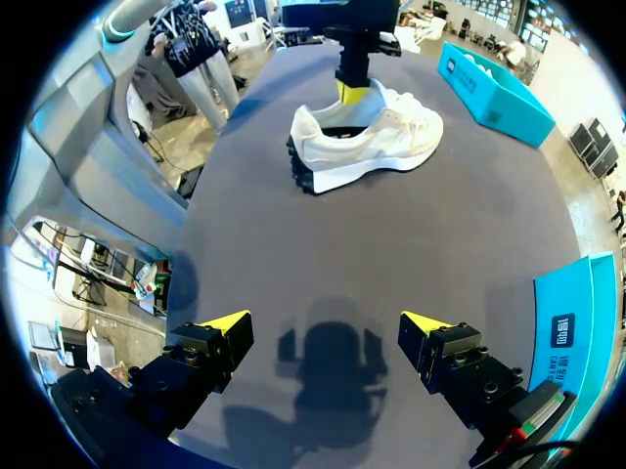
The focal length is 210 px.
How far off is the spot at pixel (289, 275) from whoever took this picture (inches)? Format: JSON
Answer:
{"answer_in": 10}
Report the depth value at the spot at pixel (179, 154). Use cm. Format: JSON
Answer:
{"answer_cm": 150}
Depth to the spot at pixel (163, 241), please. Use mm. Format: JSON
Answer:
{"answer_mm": 560}
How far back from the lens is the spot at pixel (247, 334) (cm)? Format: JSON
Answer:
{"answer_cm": 10}
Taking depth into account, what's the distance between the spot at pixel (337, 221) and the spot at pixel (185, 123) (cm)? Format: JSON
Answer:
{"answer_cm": 259}
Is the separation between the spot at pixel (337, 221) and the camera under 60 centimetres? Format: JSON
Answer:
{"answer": true}
